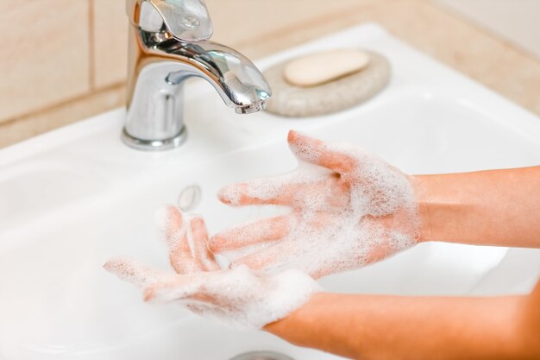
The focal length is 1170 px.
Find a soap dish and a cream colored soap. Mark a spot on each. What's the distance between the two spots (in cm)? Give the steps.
Soap dish: pixel (326, 91), depth: about 112.1 cm
Cream colored soap: pixel (324, 66), depth: about 113.1 cm
Gap across the image: about 2.4 cm
Depth gap = 113.1 - 112.1 = 1.0 cm
Straight-line distance = sqrt(gap across the image^2 + depth gap^2) = sqrt(2.4^2 + 1.0^2) = 2.6 cm
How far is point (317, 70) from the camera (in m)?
1.128
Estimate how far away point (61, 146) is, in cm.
105.1
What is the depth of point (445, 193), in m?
0.988
